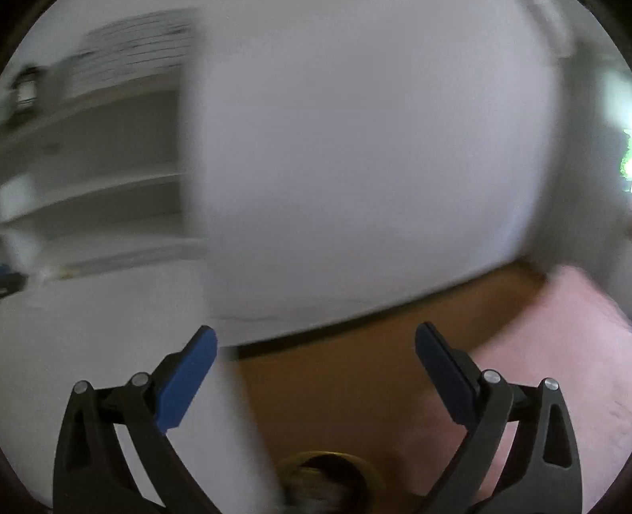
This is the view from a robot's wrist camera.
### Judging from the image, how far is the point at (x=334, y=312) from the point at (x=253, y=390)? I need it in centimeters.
47.9

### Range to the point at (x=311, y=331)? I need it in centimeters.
101.6

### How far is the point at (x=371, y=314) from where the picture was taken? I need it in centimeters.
114.6

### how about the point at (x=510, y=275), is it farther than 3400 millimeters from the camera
no

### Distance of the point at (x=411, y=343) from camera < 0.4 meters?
no

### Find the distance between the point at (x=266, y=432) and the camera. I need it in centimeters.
67.4

